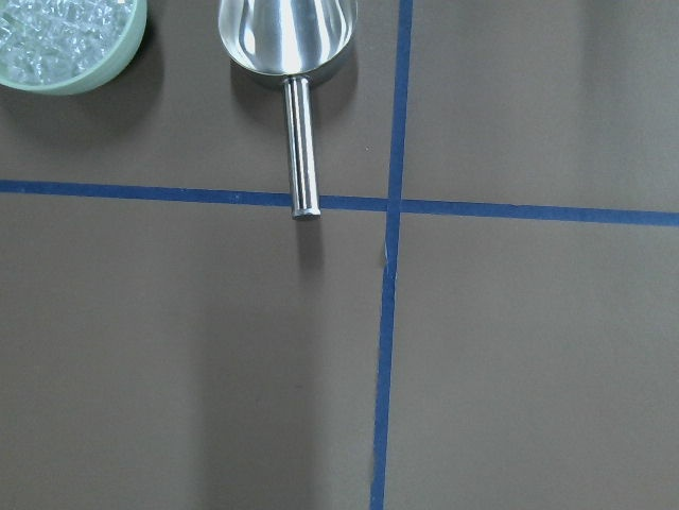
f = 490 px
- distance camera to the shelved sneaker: not visible
- distance camera to point (279, 250): 368 mm
- camera-to-point (334, 432) distance: 361 mm
- steel scoop (x, y): (286, 32)
